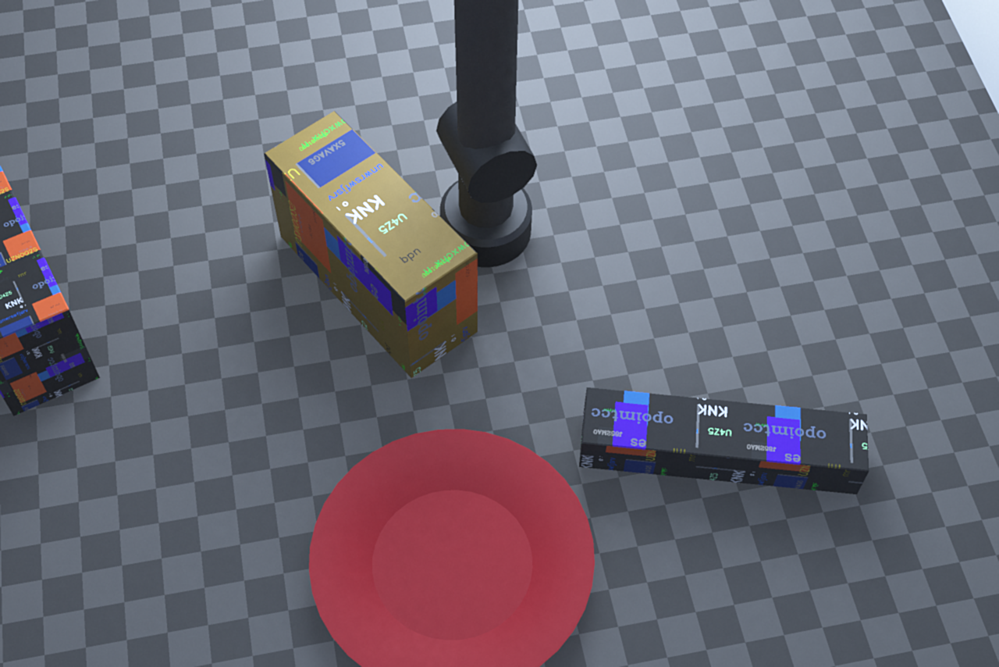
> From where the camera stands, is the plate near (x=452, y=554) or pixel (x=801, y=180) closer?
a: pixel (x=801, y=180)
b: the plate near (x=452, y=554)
b
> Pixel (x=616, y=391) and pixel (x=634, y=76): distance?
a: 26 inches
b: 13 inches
b
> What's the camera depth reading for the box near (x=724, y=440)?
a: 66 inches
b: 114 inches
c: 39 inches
c
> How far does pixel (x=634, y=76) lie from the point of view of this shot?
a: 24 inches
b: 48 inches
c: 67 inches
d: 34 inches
b
